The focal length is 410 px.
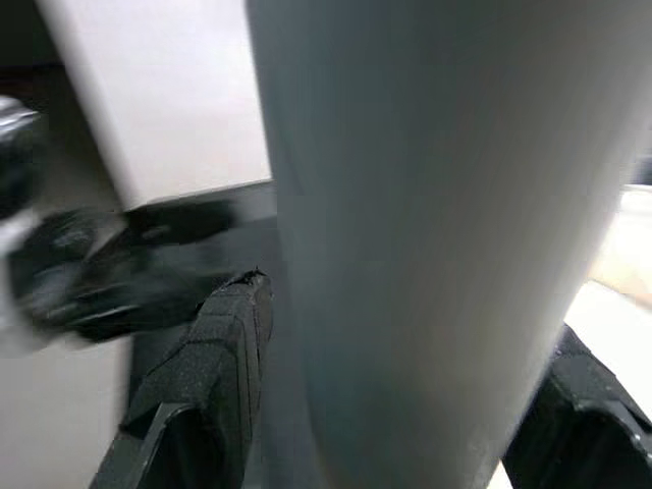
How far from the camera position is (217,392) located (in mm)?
63

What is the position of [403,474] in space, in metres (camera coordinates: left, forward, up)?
(-0.012, 0.066, -0.038)

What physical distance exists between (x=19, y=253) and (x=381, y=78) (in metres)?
0.189

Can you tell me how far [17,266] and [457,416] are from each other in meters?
0.188

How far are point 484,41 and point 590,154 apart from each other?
2.0 cm

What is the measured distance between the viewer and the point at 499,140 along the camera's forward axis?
0.048 metres

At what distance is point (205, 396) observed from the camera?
0.061 m

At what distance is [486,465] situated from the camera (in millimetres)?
68

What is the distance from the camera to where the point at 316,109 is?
2.17 inches

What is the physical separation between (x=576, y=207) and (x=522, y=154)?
1.3cm

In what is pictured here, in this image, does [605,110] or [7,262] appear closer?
[605,110]

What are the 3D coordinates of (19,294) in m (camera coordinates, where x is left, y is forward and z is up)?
(0.129, 0.171, -0.023)

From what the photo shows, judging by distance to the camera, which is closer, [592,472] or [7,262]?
[592,472]

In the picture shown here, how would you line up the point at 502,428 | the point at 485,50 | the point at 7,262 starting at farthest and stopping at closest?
the point at 7,262 > the point at 502,428 > the point at 485,50

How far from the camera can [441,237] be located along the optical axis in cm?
5.4

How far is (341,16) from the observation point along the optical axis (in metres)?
0.047

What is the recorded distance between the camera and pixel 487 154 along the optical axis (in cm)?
4.9

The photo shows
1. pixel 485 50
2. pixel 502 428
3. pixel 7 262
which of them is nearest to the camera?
pixel 485 50

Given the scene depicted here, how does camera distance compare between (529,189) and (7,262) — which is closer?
(529,189)

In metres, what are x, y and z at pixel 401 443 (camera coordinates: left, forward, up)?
(-0.012, 0.063, -0.032)

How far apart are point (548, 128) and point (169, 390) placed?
0.206ft

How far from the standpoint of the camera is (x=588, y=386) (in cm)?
6.2
